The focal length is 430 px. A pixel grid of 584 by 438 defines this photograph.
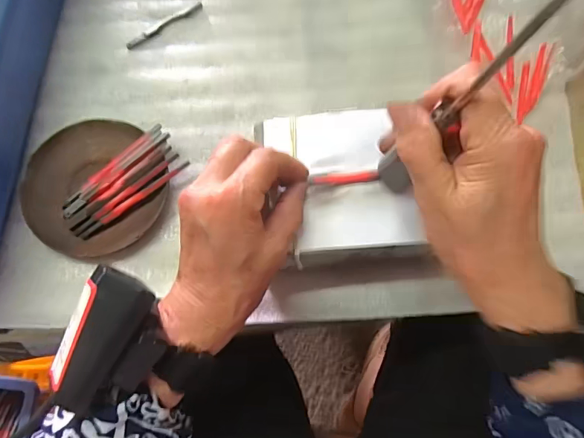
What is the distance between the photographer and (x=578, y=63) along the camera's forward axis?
37.5 cm

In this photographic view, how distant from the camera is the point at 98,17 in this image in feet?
1.310

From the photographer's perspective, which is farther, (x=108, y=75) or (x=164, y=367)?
(x=108, y=75)

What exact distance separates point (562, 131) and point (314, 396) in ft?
2.102

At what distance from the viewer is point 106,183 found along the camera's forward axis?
0.334m

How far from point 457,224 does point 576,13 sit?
262 mm

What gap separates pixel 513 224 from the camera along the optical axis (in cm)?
21.5

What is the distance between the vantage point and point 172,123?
1.209 feet

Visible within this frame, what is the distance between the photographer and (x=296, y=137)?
30.4 cm

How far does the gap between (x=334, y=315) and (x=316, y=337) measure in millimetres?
564

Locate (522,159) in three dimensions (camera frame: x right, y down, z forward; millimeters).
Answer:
(105, -27, 206)

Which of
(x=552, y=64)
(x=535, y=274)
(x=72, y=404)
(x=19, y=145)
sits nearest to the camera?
(x=72, y=404)

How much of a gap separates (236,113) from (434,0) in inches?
7.75

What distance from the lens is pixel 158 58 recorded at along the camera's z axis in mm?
390

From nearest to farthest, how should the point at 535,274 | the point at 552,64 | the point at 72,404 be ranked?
the point at 72,404
the point at 535,274
the point at 552,64

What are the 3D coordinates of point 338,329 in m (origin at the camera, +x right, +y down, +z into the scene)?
(0.091, 0.221, 0.864)

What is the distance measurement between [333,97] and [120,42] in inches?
7.97

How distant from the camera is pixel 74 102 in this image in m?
0.367

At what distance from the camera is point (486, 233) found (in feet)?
0.702

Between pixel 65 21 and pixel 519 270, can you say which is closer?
pixel 519 270

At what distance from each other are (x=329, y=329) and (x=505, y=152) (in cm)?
70.8

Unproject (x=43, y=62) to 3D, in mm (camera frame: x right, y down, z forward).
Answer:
(-221, -139, 370)

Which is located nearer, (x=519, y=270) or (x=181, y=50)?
(x=519, y=270)
